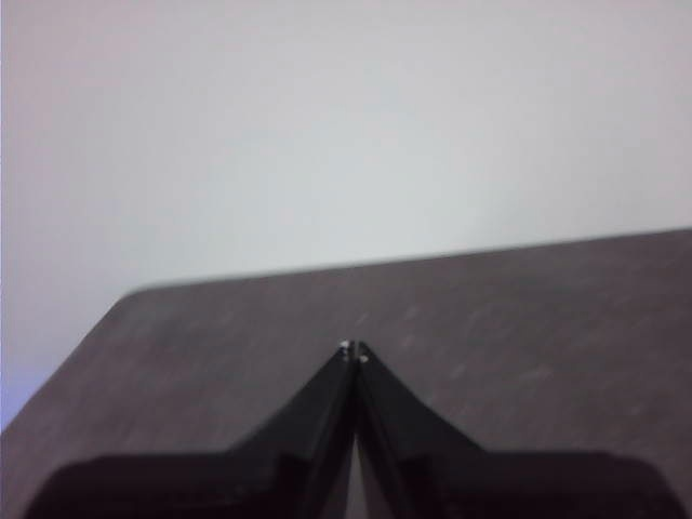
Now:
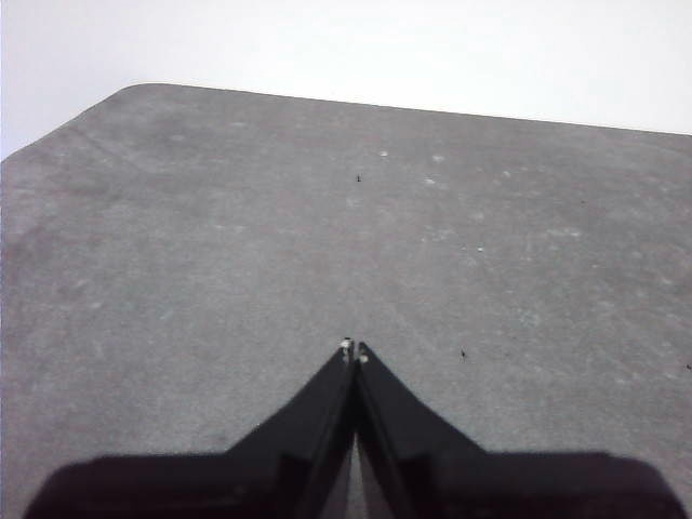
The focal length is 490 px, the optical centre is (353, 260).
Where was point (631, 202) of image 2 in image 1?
[590, 326]
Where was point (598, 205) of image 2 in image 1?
[561, 336]
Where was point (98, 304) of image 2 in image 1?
out of view
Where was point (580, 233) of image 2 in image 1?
[549, 373]
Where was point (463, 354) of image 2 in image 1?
out of view
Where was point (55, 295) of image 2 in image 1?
out of view
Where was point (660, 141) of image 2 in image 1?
[606, 248]
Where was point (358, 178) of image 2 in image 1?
hidden
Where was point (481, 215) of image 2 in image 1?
[458, 372]
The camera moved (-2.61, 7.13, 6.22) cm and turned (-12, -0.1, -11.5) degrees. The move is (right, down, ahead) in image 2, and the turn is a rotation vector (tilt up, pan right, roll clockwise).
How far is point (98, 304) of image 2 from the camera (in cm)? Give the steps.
In image 1: out of view, so can't triangulate
Estimated depth ≈ 31.5 cm
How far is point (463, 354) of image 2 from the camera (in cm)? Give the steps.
In image 1: out of view, so can't triangulate
Estimated depth ≈ 30.7 cm
